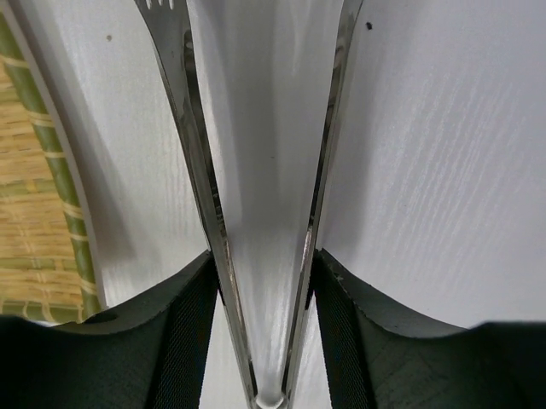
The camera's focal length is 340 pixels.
Query: Is the camera closer to the point at (x=479, y=237) than to the point at (x=426, y=386)?
Result: No.
Query: What's the depth of the point at (x=533, y=86) in this frame?
Result: ~11.4 cm.
Query: From where this photo was taken, how far away is the point at (x=136, y=247)?
Result: ~15.3 cm.
Query: What's the z-distance of the point at (x=498, y=241) from the camera?
Result: ~14.4 cm.
Query: Could you work out the distance between the point at (x=136, y=247) and the point at (x=426, y=386)?
Result: ~13.4 cm.
Query: Report the point-to-point distance between the point at (x=479, y=237) and the point at (x=148, y=117).
Result: ~14.5 cm.
